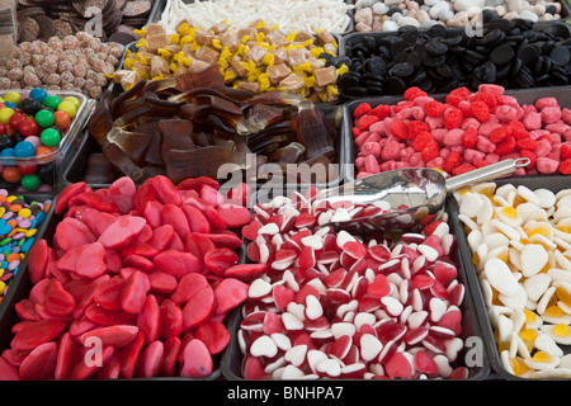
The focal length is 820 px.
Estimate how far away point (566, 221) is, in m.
0.787
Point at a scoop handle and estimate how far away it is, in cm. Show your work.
Position in the image: (486, 173)
Edges: (447, 185), (529, 160)
Size in the image = √((529 - 447)² + (185 - 160)²) = 86 px
Real size ≈ 8.7 cm
Distance from the camera = focal length × real size / size in the image = 820 × 8.7 / 86 = 83.0 cm
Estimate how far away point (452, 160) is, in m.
0.876
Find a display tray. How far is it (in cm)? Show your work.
Position in the image: (256, 184)
Edges: (64, 169), (345, 159)
Size in the image = √((345 - 64)² + (169 - 159)²) = 281 px
Real size ≈ 32.4 cm
Distance from the camera = focal length × real size / size in the image = 820 × 32.4 / 281 = 94.5 cm
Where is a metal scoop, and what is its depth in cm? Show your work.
Position in the image: (407, 196)
Edges: (314, 203), (527, 163)
Size in the image = √((527 - 314)² + (203 - 163)²) = 217 px
Real size ≈ 21.9 cm
Distance from the camera = focal length × real size / size in the image = 820 × 21.9 / 217 = 82.8 cm
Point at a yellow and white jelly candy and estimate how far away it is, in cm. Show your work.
Position in the image: (500, 277)
Edges: (487, 260), (514, 293)
Size in the image = √((514 - 487)² + (293 - 260)²) = 43 px
Real size ≈ 3.8 cm
Distance from the camera = focal length × real size / size in the image = 820 × 3.8 / 43 = 72.5 cm
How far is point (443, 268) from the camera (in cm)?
74.1
